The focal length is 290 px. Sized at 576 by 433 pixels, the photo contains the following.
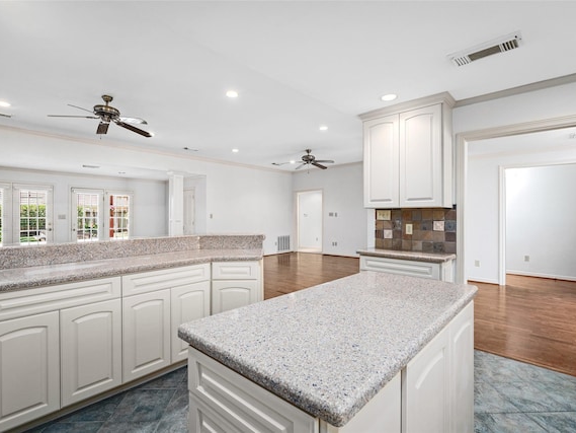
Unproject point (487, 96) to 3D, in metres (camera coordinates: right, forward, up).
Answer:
(1.92, 2.78, 1.15)

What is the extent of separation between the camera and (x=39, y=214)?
22.9ft

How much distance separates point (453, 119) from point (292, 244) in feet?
21.3

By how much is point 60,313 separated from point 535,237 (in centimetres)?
713

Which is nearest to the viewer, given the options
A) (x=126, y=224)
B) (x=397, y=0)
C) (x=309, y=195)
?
(x=397, y=0)

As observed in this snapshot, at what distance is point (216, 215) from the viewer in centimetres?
716

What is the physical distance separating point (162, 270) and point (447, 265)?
8.46ft

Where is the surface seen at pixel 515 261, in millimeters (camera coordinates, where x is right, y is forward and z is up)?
(4487, 5699, -878)

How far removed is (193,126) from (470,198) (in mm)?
4868

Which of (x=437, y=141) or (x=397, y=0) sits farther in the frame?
(x=437, y=141)

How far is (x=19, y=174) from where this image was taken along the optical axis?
664 centimetres

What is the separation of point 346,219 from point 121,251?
615 cm

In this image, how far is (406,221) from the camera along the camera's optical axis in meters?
3.34

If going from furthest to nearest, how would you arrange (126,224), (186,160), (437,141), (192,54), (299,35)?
(126,224)
(186,160)
(437,141)
(192,54)
(299,35)

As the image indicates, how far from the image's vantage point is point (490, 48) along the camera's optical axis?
2.03 metres

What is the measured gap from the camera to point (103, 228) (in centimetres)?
806

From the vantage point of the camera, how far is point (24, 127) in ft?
14.1

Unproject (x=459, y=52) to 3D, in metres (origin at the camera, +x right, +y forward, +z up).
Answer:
(1.24, 2.10, 1.19)

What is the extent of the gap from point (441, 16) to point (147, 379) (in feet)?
10.5

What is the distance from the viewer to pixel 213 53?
7.51ft

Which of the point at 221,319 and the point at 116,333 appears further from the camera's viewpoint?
the point at 116,333

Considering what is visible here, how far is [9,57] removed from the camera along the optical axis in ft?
7.80

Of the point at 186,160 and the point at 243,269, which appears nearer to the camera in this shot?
the point at 243,269
